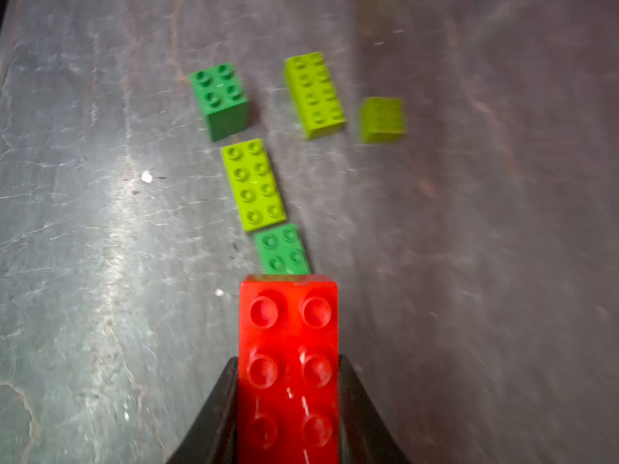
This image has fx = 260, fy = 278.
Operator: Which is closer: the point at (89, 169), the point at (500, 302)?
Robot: the point at (89, 169)
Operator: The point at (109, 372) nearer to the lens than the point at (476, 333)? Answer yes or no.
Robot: yes
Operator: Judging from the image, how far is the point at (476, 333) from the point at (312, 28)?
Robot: about 30.5 centimetres
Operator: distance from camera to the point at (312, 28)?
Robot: about 25.3 centimetres
